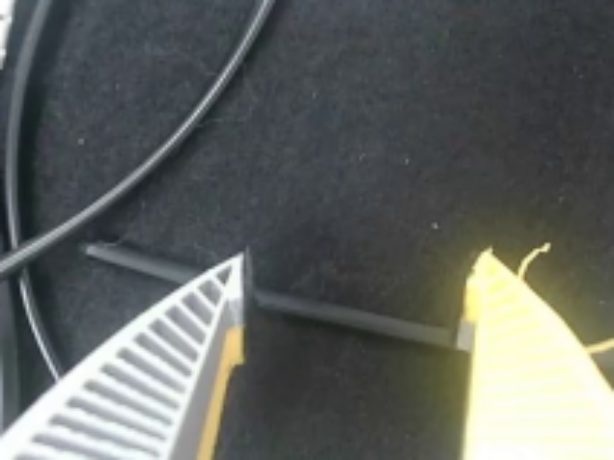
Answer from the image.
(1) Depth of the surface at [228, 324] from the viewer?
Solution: It's about 11.4 centimeters away.
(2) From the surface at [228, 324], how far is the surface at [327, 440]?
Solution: They're about 5.4 centimeters apart.
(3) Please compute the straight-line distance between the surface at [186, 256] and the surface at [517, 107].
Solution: Just about 8.9 centimeters.
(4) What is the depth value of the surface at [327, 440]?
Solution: It's 15.4 centimeters away.
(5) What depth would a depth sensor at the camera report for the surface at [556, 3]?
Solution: Close to 16.5 centimeters.
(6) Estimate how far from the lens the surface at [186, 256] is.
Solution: Somewhere near 14.8 centimeters.
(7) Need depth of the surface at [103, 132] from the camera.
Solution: It's about 14.4 centimeters away.
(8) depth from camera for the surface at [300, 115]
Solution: 15.3 centimeters from the camera.
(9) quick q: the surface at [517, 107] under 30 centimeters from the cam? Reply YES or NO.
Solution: YES.
